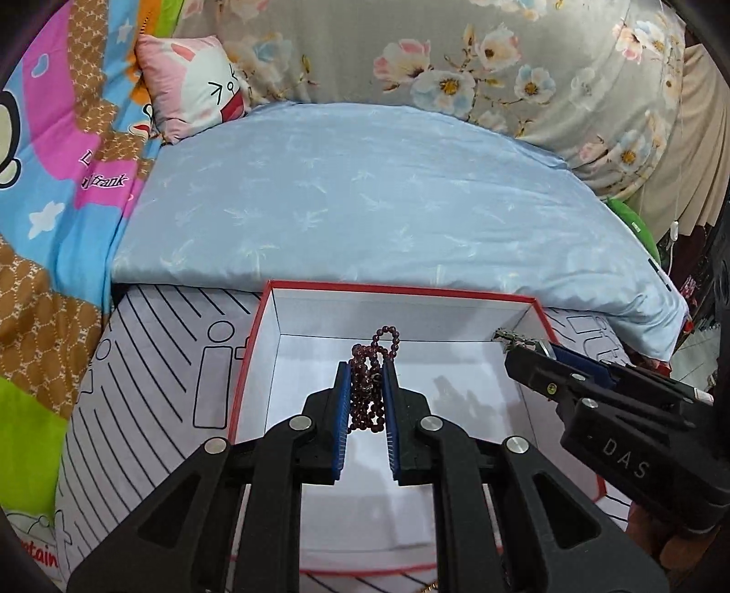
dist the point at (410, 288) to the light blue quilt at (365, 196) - 20cm
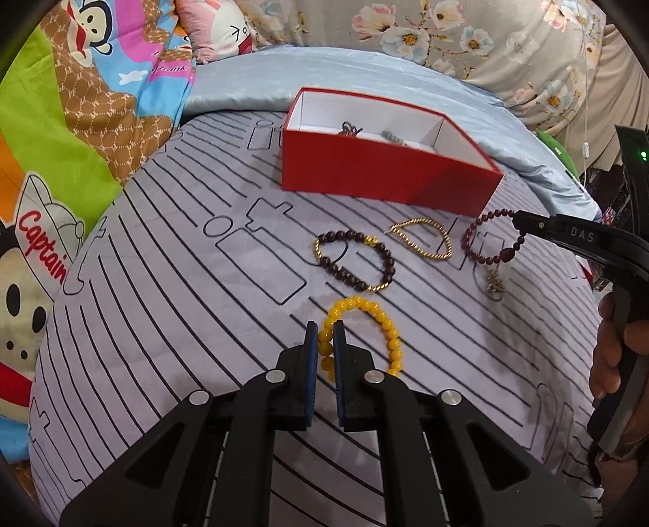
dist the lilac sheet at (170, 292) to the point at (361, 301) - 14cm
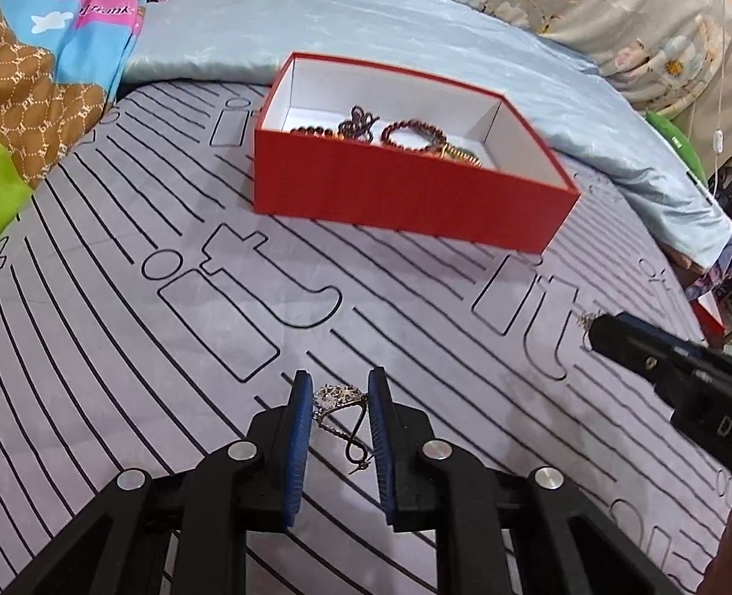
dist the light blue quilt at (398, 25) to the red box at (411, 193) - 59cm
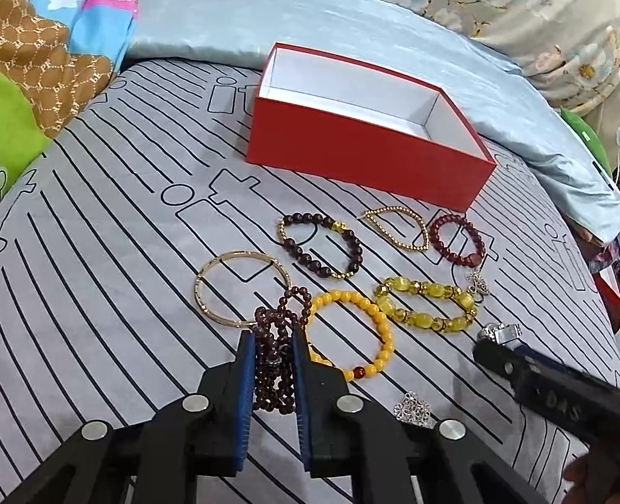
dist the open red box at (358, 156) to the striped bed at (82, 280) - 23cm
